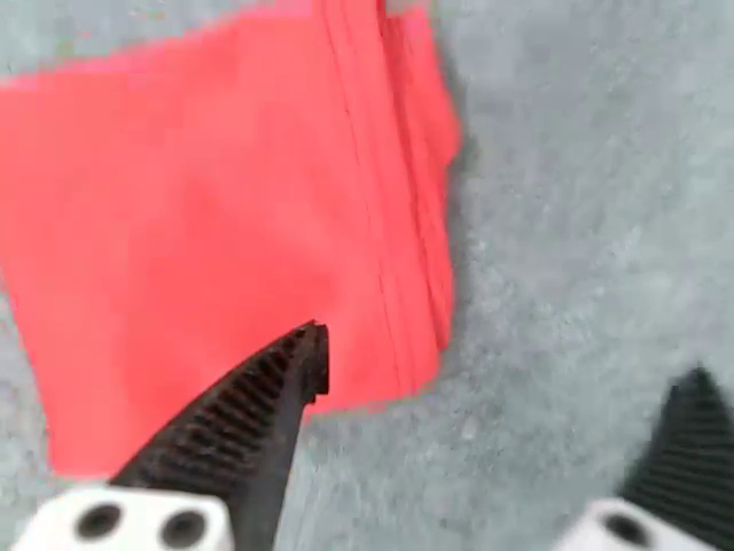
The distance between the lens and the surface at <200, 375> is 18.9cm.
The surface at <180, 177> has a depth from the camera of 18.9cm.
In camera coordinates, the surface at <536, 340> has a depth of 22.9cm.
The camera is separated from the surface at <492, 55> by 21.6cm.
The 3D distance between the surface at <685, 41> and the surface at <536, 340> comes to 14.0cm.
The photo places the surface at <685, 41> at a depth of 21.8cm.
